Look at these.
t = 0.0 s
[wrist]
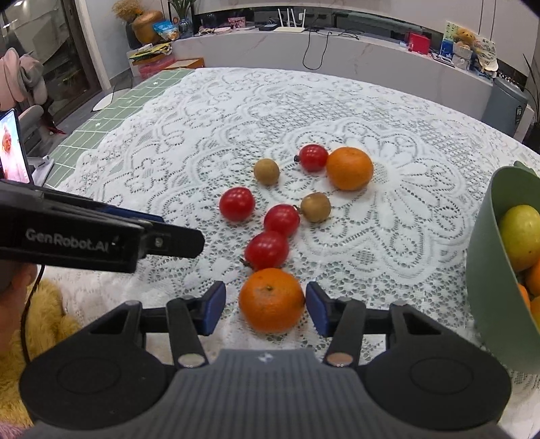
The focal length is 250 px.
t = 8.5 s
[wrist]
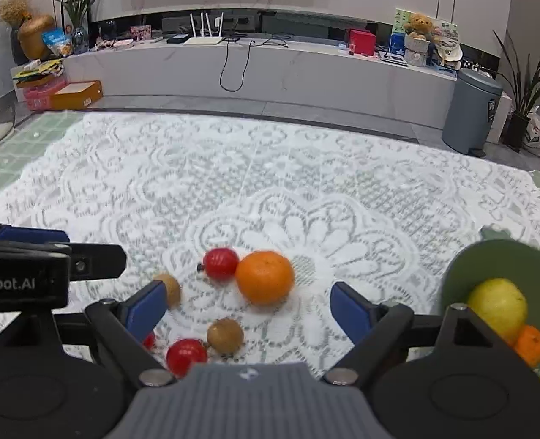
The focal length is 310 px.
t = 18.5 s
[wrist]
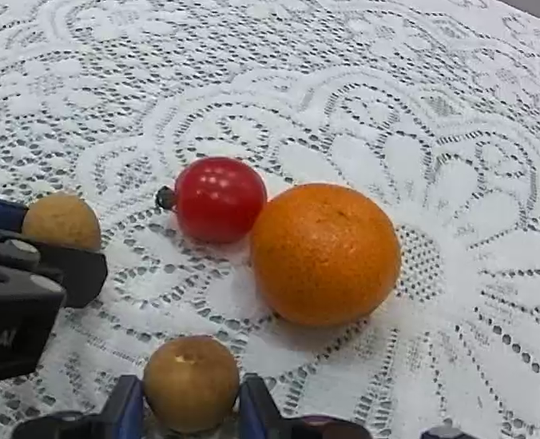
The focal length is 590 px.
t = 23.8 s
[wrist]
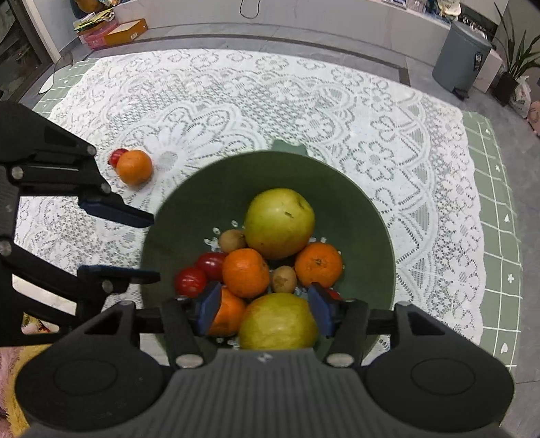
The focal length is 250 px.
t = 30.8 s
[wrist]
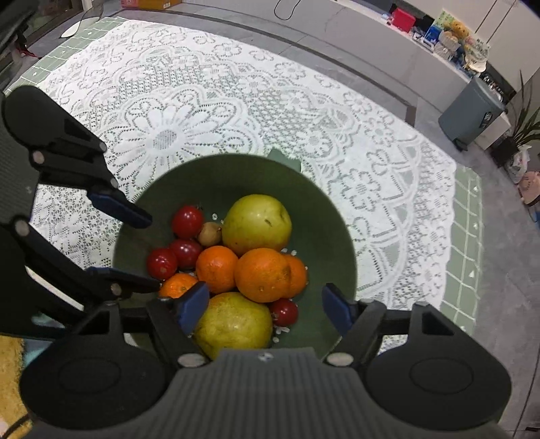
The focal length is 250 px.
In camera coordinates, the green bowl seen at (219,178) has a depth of 23.7 cm.
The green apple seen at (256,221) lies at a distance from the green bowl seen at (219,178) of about 5.7 cm.
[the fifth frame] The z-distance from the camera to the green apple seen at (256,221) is 22.2 cm.
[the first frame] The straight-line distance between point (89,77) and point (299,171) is 284.3 cm.
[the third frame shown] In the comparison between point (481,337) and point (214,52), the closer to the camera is point (481,337).
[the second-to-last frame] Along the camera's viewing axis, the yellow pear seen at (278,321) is 18.1 cm out.
